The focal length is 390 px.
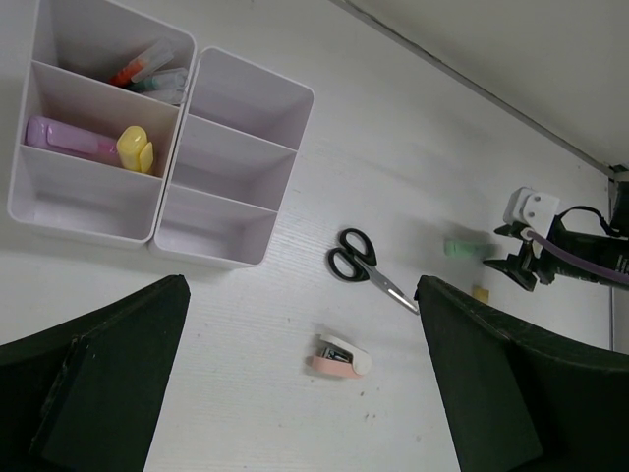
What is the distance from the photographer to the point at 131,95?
0.27 metres

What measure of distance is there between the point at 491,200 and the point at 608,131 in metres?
0.31

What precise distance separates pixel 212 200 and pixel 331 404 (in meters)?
0.27

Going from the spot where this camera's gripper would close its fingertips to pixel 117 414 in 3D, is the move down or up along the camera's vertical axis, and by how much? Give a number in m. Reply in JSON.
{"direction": "down", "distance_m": 0.028}

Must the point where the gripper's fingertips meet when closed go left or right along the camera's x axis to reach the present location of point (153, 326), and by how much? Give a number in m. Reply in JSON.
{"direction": "left", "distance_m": 0.045}

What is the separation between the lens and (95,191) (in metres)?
0.32

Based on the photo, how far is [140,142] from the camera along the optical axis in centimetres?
26.1

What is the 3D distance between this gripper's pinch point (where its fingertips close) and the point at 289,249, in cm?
28.8

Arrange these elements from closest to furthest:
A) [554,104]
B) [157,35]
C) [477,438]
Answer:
[477,438] < [157,35] < [554,104]

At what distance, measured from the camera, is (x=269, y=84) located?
0.31 metres

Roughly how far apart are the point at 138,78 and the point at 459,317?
0.29m

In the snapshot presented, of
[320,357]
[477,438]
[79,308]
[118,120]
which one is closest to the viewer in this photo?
[477,438]

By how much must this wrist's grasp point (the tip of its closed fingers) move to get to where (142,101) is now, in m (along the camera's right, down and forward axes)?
(-0.120, -0.117, 0.125)

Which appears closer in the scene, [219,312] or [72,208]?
[72,208]

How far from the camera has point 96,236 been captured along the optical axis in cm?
29.3

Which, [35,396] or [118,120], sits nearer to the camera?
[35,396]

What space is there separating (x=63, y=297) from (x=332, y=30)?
17.40 inches

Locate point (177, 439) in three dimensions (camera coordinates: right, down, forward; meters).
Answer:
(-0.131, 0.185, 0.357)

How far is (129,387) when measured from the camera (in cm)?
10.4

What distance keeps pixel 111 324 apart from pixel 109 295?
0.938 feet

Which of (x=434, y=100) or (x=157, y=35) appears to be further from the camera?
(x=434, y=100)

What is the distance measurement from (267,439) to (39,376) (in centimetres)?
37.3

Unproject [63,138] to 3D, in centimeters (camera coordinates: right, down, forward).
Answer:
(-17.8, -7.2, 26.7)

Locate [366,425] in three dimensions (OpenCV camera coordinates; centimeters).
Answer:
(5.8, 21.8, 45.5)

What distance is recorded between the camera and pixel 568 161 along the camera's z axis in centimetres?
74.6

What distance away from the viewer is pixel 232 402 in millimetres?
385

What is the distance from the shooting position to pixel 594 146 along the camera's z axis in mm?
764
